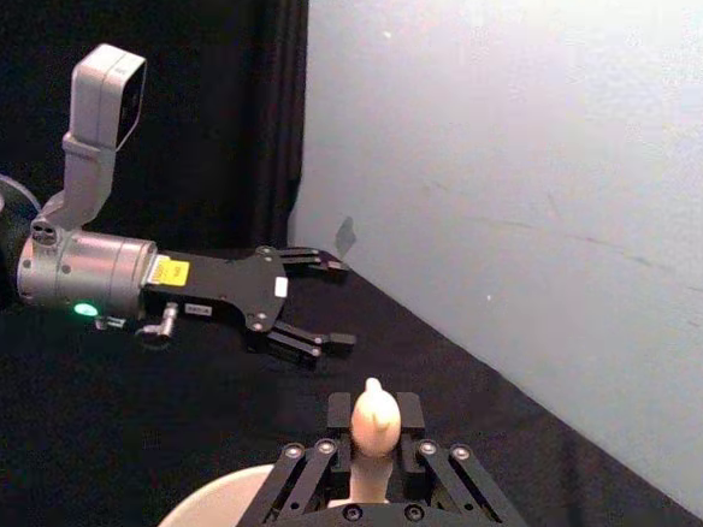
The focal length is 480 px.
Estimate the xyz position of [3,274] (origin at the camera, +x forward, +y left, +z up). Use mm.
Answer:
(301, 224, -7)

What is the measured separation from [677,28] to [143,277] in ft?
1.441

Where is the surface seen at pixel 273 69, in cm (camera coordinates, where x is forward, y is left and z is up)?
(88.6, 14.6, 36.7)

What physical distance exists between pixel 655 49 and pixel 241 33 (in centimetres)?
71.9

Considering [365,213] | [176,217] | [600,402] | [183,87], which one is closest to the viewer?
[600,402]

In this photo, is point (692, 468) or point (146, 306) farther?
point (692, 468)

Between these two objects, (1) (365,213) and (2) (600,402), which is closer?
(2) (600,402)

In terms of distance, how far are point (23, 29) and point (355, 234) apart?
61.3 centimetres

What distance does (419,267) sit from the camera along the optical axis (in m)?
0.658

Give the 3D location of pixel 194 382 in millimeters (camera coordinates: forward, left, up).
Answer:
(446, 148, -112)

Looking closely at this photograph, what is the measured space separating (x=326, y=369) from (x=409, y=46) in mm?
444

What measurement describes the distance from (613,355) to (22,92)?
35.86 inches

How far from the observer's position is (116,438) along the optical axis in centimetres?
36.4

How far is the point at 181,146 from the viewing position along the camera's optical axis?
2.920 feet

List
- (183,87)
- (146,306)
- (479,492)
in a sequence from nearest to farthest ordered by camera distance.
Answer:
(479,492) < (146,306) < (183,87)

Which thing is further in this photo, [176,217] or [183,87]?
[176,217]

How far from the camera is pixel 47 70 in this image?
0.762 meters

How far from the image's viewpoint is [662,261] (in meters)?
0.383

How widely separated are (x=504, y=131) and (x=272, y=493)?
1.580 feet

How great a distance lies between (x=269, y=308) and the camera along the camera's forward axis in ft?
1.074

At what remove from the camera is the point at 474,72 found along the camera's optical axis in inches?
21.34

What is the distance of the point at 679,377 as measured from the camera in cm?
37.8

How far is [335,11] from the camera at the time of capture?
80.4cm
